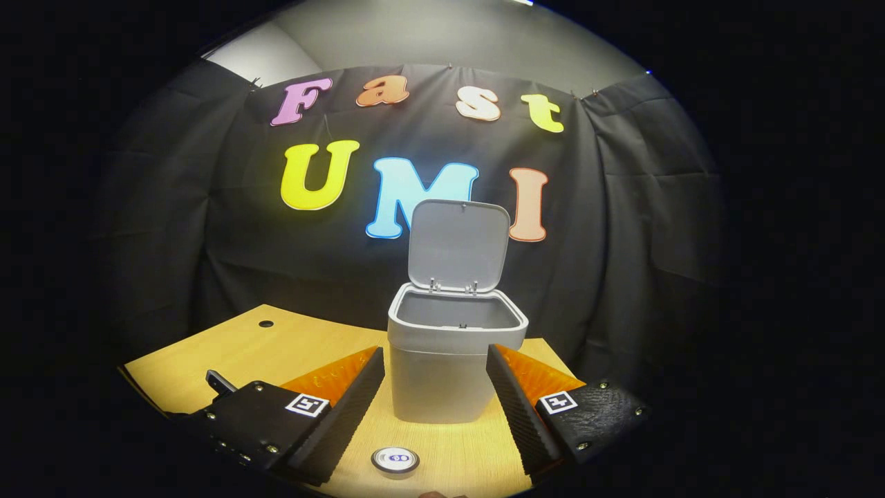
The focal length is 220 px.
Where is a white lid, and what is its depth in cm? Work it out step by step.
Pixel: (459, 236)
Edge pixels: (409, 242), (505, 250)
Size in pixels = sqrt((505 - 409)^2 + (250 - 242)^2) = 96 px
Real size ≈ 18.9 cm
Depth = focal length * real size / size in pixels = 220 * 18.9 / 96 = 43.3 cm
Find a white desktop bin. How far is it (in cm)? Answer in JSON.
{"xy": [453, 317], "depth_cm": 44.2}
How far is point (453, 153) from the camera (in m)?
0.68
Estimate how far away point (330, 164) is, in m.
0.63
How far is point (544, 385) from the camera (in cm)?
8.2
